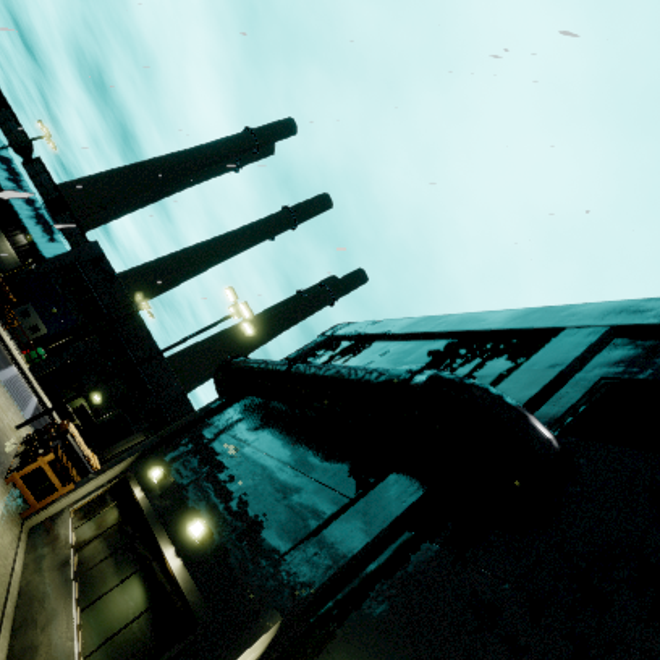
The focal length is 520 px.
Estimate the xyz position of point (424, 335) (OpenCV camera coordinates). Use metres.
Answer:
(2.57, 0.17, 13.34)

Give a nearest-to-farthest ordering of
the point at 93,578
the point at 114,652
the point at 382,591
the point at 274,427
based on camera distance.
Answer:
the point at 382,591 < the point at 114,652 < the point at 93,578 < the point at 274,427

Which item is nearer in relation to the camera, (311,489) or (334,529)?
(334,529)

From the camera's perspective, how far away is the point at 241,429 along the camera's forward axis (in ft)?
45.1

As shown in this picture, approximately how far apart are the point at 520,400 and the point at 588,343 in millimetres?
1771

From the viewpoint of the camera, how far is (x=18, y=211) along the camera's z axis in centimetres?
5140

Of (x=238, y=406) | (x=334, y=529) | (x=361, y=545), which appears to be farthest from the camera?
(x=238, y=406)

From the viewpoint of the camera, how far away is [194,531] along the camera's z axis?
9.01 metres

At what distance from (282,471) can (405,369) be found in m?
3.66

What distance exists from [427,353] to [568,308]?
11.3ft

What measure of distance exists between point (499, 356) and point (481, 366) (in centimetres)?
43

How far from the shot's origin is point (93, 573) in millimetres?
10235

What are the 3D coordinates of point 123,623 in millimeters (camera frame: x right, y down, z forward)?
(-2941, 4313, 8053)

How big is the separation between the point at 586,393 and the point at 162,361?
170 feet

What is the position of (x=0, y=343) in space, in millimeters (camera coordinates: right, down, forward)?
(-22026, 951, 37937)

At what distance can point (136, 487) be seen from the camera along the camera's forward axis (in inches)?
527

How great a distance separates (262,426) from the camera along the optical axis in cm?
1318

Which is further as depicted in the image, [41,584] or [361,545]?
[41,584]

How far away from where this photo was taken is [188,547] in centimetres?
901

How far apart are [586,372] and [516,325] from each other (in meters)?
2.74

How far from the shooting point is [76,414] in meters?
43.2

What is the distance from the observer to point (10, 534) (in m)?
12.9

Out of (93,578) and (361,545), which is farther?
(93,578)
